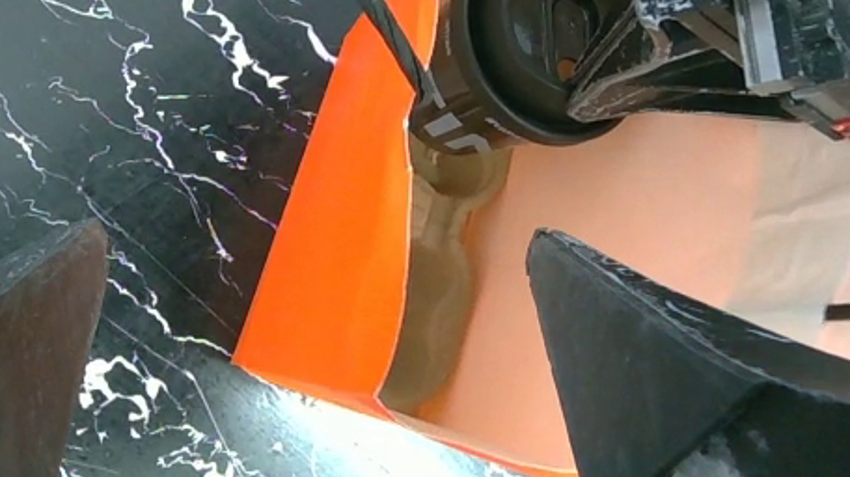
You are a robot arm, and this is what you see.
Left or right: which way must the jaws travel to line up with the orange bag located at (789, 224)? right
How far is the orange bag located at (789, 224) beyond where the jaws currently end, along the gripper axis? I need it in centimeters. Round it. ~5 cm
